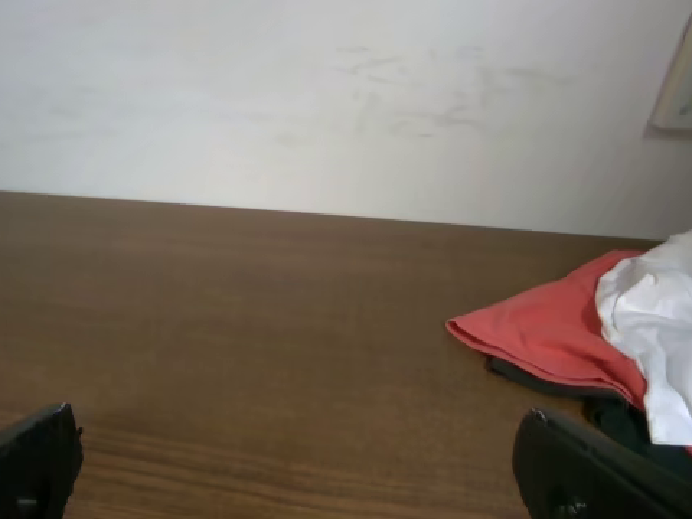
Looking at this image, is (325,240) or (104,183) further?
(104,183)

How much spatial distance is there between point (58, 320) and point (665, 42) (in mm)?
666

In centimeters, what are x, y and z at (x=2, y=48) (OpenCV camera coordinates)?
(-42.7, -26.3, 53.4)

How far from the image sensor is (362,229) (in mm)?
595

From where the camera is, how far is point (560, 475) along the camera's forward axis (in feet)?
0.28

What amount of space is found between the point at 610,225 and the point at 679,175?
8.9 cm

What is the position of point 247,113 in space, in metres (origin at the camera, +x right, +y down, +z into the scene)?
(-0.123, -0.181, 0.568)

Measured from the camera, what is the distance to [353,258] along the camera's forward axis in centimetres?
52.7

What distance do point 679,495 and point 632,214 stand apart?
64.3 cm

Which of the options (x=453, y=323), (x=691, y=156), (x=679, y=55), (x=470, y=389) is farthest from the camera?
(x=691, y=156)

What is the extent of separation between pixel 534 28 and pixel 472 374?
1.250 ft

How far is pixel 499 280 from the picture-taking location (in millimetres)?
511

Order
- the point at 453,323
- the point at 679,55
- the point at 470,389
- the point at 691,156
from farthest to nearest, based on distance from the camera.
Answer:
the point at 691,156
the point at 679,55
the point at 453,323
the point at 470,389

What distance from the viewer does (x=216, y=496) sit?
0.857ft

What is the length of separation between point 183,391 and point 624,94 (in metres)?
0.56

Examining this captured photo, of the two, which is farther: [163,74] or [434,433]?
[163,74]

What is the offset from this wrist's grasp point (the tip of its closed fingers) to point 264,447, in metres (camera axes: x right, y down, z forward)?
(-0.042, 0.086, 0.200)

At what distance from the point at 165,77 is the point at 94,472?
0.46 m

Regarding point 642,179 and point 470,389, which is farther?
point 642,179

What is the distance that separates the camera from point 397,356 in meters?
0.39

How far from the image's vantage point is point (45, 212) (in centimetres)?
57.4

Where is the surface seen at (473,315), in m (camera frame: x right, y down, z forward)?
(0.113, 0.050, 0.433)

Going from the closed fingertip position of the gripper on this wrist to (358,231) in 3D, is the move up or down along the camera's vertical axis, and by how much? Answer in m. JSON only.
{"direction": "up", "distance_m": 0.070}

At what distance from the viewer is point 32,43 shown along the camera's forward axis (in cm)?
53.1

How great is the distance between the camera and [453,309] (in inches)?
17.92

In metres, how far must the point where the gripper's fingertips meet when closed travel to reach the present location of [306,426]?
0.23

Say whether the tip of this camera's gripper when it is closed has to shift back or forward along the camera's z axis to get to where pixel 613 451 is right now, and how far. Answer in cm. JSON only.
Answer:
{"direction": "back", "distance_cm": 1.9}
